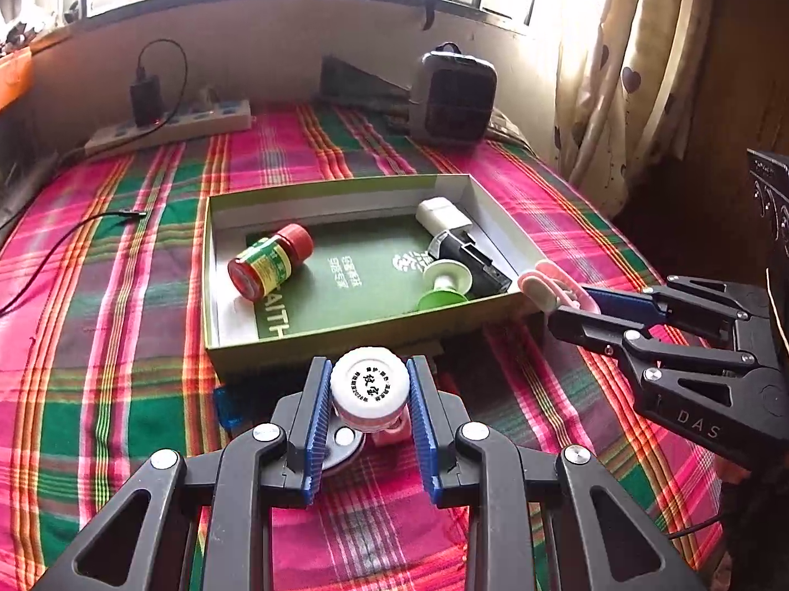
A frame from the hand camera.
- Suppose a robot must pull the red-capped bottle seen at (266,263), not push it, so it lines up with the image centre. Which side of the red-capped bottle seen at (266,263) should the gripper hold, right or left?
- Right.
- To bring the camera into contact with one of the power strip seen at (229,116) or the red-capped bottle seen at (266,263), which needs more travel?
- The power strip.
